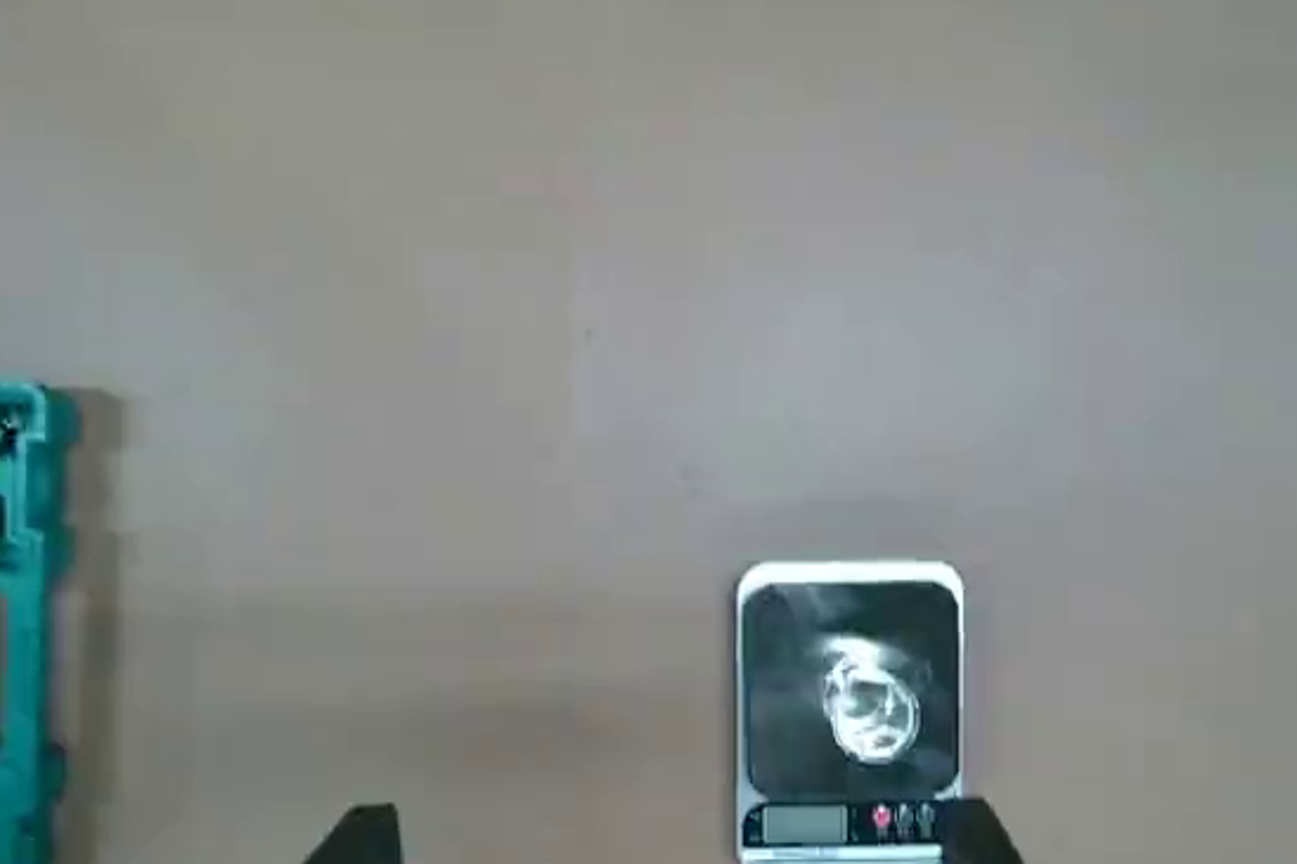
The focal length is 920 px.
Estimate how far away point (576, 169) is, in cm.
59.5
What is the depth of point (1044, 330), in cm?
61.2
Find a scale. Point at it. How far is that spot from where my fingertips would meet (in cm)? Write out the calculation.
Where the fingertips would meet: at (679, 805), depth ≈ 15.6 cm
Scale: at (850, 647), depth ≈ 58.9 cm
Ahead = object depth - fingertip depth = 58.9 - 15.6 = 43.3 cm
Right of the fingertips ≈ 8.6 cm
Down from the fingertips ≈ 5.0 cm
Straight-line distance = √(ahead² + right² + down²) = √(43.3² + 8.6² + 5.0²) = 44.4 cm
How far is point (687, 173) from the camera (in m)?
0.599
